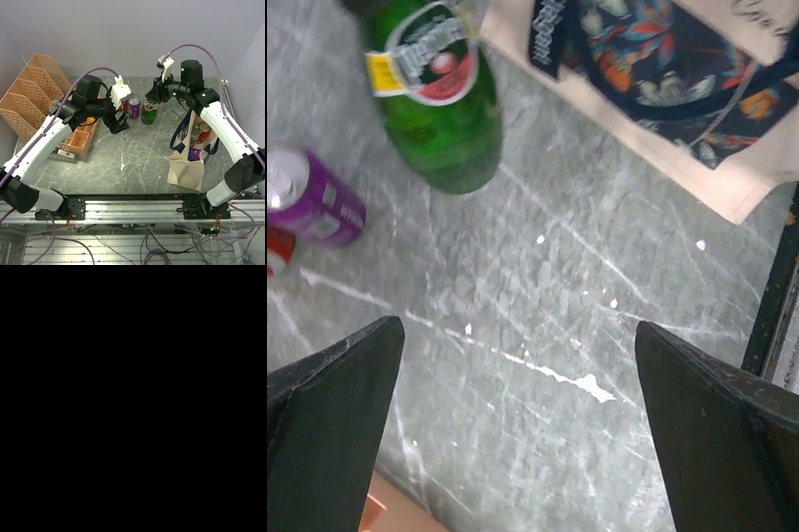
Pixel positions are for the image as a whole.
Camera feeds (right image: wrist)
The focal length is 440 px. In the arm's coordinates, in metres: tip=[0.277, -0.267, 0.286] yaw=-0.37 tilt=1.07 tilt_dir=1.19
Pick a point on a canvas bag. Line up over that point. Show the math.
Canvas bag: pixel (725, 125)
Where the gripper would land: (524, 348)
Offset right in the picture ~ 0.169 m
Offset up in the picture ~ 0.184 m
Picture right, in the arm's axes = (cos(yaw), sin(yaw)) = (cos(-0.37), sin(-0.37)) = (0.932, -0.362)
Picture up, in the arm's axes = (-sin(yaw), cos(yaw)) = (0.362, 0.932)
Move = offset right * picture right + offset up * picture up = 0.169 * (0.932, -0.362) + 0.184 * (0.362, 0.932) = (0.224, 0.110) m
Target = tip + move = (0.277, -0.267) + (0.224, 0.110) = (0.501, -0.157) m
Distance to move = sqrt(0.224**2 + 0.110**2) = 0.250 m
Lined up already (within 0.02 m)? 0.250 >= 0.02, so no
